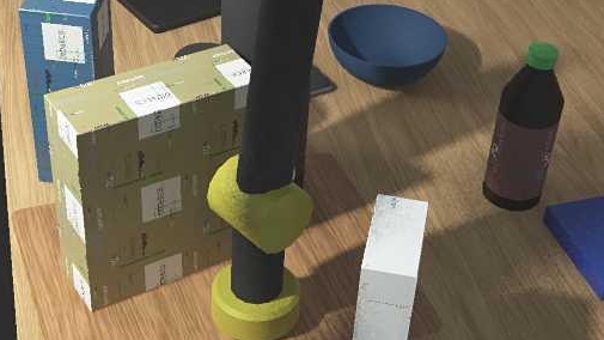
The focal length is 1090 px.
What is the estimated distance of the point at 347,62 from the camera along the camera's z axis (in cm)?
128.3

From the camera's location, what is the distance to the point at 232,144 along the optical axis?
982mm

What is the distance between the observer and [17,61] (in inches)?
51.97

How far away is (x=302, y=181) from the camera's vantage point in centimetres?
113.0

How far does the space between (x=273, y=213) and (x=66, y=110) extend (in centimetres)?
19.0

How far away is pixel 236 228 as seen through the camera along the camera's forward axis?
3.022 ft

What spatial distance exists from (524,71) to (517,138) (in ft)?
0.225

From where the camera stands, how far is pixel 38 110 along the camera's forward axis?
1.089m

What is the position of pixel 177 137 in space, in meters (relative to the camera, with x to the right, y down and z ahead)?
(-0.106, -0.028, 0.941)

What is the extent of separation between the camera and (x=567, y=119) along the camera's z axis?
129.3 centimetres

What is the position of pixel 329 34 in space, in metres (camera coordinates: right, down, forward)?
(0.033, -0.162, 1.309)

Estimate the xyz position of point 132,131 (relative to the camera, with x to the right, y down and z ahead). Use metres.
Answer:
(-0.140, -0.032, 0.909)

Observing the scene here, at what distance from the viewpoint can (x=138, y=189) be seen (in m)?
0.949

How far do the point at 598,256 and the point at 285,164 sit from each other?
366 millimetres

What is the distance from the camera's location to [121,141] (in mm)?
909
